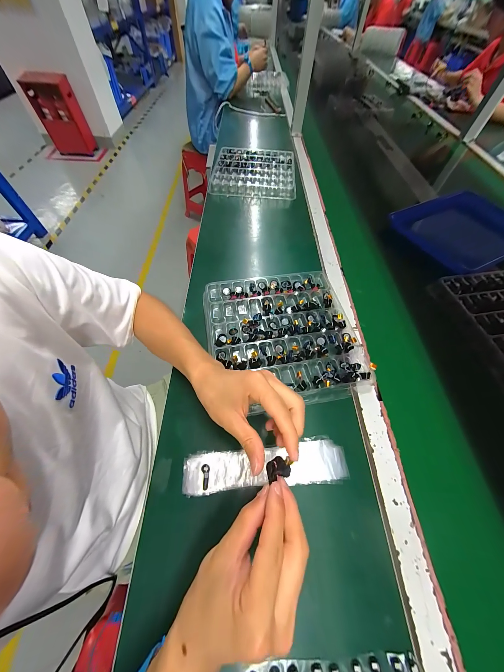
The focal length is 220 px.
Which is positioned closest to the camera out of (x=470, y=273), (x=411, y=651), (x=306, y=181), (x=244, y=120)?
(x=411, y=651)

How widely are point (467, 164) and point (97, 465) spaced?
175.5 cm

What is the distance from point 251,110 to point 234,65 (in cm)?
26.0

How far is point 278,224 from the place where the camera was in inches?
23.63

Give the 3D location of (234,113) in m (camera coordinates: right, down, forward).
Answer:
(-0.086, -1.074, 1.077)

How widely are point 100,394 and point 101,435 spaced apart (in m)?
0.067

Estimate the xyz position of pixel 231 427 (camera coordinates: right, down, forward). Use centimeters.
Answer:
(-2.1, 9.6, 23.4)

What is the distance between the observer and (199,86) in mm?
1199

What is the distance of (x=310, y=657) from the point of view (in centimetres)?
21.9

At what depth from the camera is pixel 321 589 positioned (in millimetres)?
249

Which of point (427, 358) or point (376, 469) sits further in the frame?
point (427, 358)

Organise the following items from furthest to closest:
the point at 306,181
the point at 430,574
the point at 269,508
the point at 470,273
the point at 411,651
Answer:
the point at 306,181 → the point at 470,273 → the point at 430,574 → the point at 411,651 → the point at 269,508

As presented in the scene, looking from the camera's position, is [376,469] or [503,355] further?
[503,355]

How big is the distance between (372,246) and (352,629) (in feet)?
2.545

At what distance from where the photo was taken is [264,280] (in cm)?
45.5

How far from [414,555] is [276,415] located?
0.831 feet

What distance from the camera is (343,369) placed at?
365 mm

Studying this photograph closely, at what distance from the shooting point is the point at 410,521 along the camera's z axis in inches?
11.03

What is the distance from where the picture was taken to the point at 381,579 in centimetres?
25.1

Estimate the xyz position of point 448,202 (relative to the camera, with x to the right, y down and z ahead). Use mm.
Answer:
(575, -390, 654)

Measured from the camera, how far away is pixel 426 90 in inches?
50.79

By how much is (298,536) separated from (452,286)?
0.543 metres

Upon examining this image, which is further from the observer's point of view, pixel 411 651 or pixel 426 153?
pixel 426 153
